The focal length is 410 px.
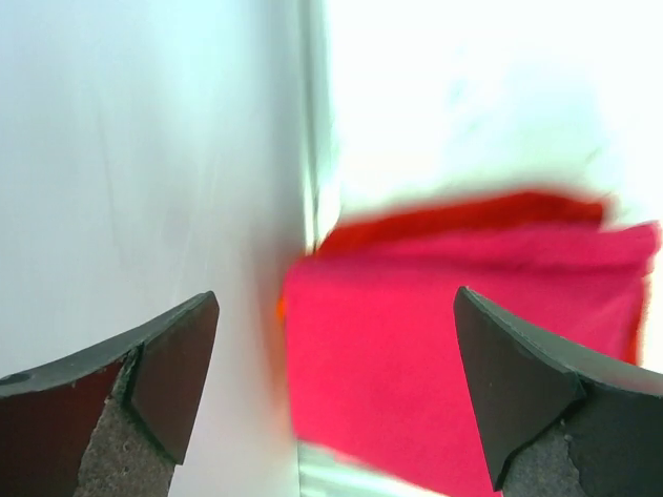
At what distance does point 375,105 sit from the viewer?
371mm

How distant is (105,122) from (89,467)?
191 mm

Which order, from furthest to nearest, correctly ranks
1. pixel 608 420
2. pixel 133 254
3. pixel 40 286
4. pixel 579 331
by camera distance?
pixel 579 331 → pixel 133 254 → pixel 40 286 → pixel 608 420

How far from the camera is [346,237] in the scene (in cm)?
36.3

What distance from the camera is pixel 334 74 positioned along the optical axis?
1.242 ft

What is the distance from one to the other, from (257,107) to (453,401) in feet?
0.95

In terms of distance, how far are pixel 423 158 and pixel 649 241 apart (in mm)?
179

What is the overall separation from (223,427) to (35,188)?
0.735 feet

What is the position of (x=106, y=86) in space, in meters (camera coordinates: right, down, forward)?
(-0.117, -0.084, 0.215)

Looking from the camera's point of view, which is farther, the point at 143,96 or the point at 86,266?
the point at 143,96

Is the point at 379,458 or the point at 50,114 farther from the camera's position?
the point at 379,458

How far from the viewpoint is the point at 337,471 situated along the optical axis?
43.9 centimetres

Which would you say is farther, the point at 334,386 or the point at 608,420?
the point at 334,386

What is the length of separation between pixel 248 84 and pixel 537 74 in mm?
235

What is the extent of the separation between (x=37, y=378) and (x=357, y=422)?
30.5cm

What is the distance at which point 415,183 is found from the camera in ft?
1.22

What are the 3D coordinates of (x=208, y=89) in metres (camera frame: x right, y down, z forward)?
(-0.088, -0.114, 0.296)

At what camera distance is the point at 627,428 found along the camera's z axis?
0.06 m

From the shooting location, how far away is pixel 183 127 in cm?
27.2

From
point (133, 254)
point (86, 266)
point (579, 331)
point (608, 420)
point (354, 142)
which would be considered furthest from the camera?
point (354, 142)

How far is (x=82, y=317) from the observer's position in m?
0.20

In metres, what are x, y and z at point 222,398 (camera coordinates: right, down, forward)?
(-0.085, 0.117, 0.321)

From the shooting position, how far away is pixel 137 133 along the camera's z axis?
23.5 centimetres
